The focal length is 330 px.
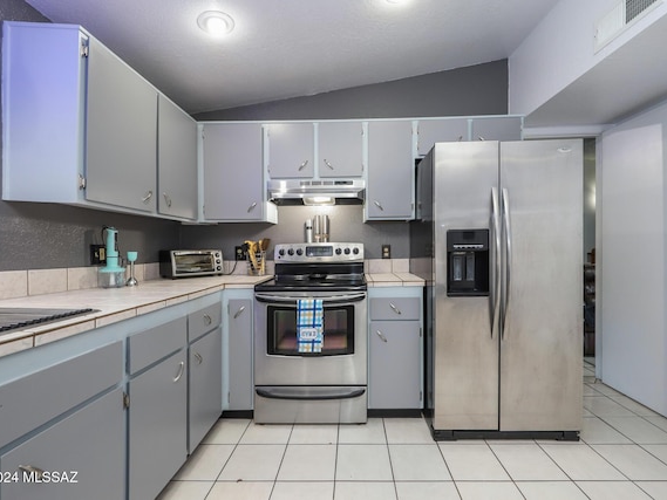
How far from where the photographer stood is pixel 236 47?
2119mm

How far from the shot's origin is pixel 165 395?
1.52 m

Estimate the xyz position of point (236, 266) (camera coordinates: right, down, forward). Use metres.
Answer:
(-0.86, 0.15, 2.95)

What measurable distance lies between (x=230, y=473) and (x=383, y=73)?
9.73 ft

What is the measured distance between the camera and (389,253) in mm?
2889

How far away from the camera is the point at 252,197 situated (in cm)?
263

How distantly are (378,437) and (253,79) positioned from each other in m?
2.67

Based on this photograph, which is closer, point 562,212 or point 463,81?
point 562,212

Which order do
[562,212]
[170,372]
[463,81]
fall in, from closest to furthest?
1. [170,372]
2. [562,212]
3. [463,81]

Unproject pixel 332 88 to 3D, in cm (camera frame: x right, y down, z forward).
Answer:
(0, -140, 283)

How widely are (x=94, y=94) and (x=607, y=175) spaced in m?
3.49

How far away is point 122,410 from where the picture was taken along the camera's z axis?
1235 millimetres

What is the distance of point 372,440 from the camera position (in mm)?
1985

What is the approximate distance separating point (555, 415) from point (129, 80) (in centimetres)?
306

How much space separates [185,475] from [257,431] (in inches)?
19.4

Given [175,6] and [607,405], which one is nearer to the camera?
[175,6]

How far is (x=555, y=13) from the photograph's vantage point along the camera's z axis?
207cm

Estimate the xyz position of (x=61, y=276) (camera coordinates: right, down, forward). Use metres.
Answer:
(-1.39, 0.14, 1.75)

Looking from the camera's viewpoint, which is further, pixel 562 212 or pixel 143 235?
pixel 143 235

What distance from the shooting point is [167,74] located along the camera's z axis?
2.36 m

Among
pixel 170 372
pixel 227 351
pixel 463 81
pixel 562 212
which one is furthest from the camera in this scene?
pixel 463 81

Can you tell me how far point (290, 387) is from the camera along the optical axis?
2.19 meters

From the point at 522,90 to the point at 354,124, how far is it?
1.37 metres
